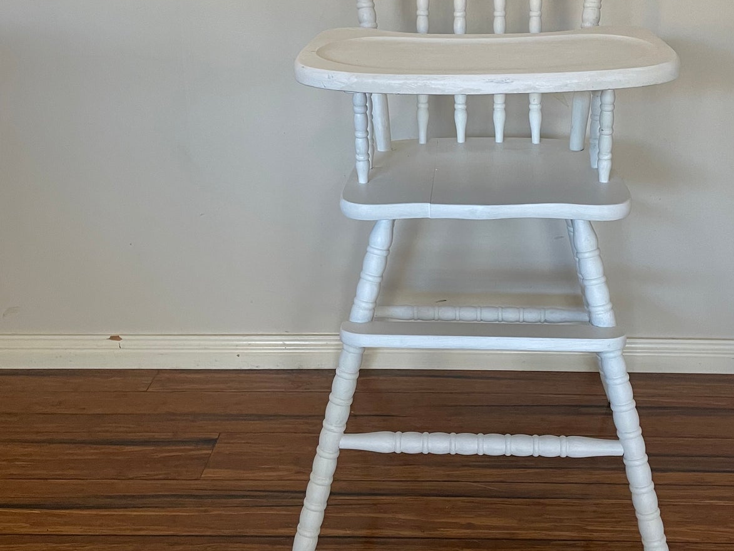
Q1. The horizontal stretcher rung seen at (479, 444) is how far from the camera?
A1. 1.47 metres.

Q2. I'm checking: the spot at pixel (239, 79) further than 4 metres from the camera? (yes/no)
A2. No.

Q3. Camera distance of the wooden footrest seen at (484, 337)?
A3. 1.45 metres.

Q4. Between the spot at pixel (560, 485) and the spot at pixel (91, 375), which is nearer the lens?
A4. The spot at pixel (560, 485).

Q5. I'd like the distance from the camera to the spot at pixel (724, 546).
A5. 1.57 metres.

